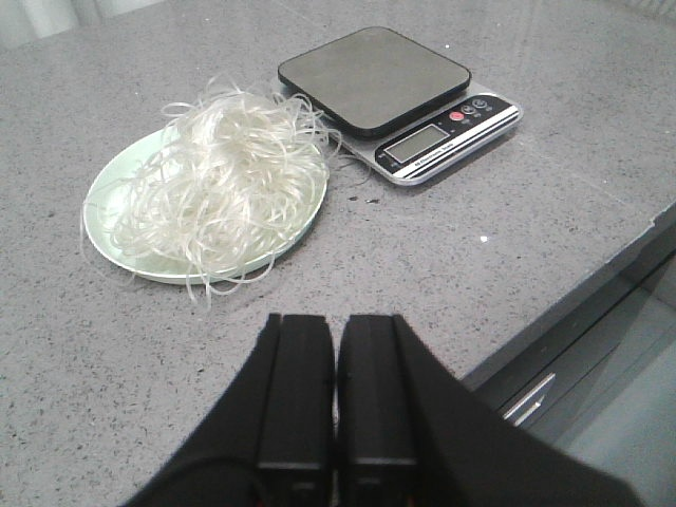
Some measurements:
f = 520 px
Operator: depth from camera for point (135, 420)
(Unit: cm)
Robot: Around 30 cm
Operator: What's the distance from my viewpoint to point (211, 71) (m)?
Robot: Around 0.57 m
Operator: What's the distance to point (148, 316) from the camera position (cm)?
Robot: Around 35 cm
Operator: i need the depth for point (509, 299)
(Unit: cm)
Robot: Around 34 cm
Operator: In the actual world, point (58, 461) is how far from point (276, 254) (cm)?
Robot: Around 17 cm
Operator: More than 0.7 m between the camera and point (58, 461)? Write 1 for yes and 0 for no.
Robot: 0
